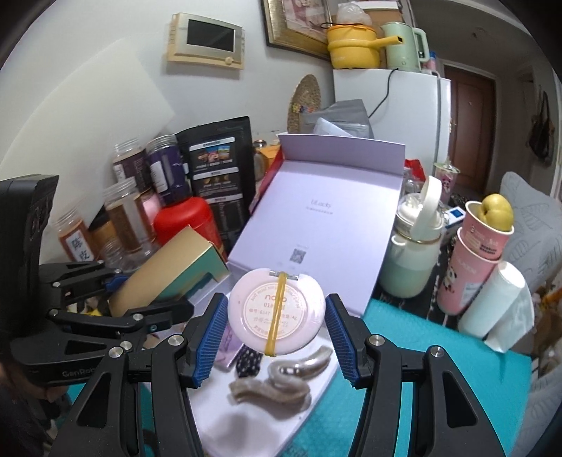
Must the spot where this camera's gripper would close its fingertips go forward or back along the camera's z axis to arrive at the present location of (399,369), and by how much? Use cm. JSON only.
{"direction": "back", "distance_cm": 7.4}

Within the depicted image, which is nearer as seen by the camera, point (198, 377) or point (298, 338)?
point (198, 377)

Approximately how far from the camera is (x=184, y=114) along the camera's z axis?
0.432 m

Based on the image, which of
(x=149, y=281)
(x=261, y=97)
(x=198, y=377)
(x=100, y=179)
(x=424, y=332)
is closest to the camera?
(x=198, y=377)

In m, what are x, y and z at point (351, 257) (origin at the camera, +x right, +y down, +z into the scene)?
(0.097, 0.022, 0.269)

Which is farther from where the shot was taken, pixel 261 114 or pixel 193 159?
pixel 261 114

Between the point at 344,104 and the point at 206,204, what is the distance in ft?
1.279

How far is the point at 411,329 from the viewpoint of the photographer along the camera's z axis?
249 mm

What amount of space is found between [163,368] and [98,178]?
0.391 m

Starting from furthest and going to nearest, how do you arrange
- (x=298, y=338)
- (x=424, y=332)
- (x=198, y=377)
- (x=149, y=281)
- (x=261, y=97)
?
(x=261, y=97) > (x=424, y=332) > (x=149, y=281) > (x=298, y=338) > (x=198, y=377)

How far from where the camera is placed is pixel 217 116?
0.506 m

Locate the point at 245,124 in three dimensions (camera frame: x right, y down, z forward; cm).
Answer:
(-5.3, -19.8, 33.2)

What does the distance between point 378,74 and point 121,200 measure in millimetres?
933

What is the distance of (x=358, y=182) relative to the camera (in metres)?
0.315

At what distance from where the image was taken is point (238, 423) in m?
0.184

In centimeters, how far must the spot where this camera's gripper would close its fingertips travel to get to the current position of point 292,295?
1.7

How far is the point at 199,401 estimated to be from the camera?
206 mm

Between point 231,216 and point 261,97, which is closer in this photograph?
point 231,216

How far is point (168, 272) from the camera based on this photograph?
0.144 m

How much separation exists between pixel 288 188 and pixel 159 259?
25.9 centimetres

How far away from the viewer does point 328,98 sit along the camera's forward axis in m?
0.882

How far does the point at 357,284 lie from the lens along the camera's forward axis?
0.251m

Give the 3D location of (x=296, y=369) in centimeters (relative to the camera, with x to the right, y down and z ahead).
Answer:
(2.3, 14.4, 20.9)

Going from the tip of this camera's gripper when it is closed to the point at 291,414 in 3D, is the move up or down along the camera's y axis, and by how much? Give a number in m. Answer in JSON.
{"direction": "down", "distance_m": 0.165}

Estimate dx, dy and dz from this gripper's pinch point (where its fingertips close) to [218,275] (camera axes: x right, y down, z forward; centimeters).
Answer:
(-4.6, -0.9, 3.4)

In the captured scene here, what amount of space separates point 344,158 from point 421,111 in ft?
2.046

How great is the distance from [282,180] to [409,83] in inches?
28.38
